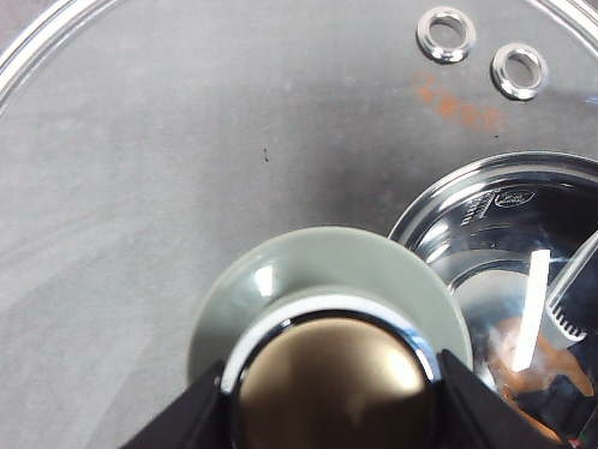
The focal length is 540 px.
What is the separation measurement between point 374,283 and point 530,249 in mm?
369

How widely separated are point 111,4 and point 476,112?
1.458ft

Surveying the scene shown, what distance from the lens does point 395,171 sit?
54.9 centimetres

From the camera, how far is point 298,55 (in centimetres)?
61.9

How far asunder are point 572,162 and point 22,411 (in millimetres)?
498

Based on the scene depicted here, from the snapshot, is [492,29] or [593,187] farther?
[492,29]

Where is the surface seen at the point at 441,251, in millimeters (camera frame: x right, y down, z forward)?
(113, 21, 425)

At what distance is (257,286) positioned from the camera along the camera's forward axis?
0.400ft

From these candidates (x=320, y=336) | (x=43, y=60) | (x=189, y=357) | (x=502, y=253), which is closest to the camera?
(x=320, y=336)

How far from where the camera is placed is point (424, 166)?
0.547m

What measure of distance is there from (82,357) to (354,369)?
1.549 ft

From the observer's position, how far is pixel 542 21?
1.973 feet

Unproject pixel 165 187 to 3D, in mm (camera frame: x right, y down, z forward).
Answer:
(-136, -37, 573)

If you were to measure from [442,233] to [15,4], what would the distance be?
0.591 m

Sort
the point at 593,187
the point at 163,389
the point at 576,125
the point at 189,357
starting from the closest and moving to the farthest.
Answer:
1. the point at 189,357
2. the point at 593,187
3. the point at 163,389
4. the point at 576,125

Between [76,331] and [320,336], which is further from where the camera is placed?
[76,331]

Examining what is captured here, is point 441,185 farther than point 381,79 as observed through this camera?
No

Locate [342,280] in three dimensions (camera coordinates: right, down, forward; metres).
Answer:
(0.009, 0.012, 0.115)

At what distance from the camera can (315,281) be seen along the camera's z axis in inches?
4.56

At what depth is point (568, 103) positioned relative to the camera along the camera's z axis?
1.829ft

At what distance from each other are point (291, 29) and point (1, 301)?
414 millimetres

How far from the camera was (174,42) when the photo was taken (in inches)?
25.40

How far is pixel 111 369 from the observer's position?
505 mm
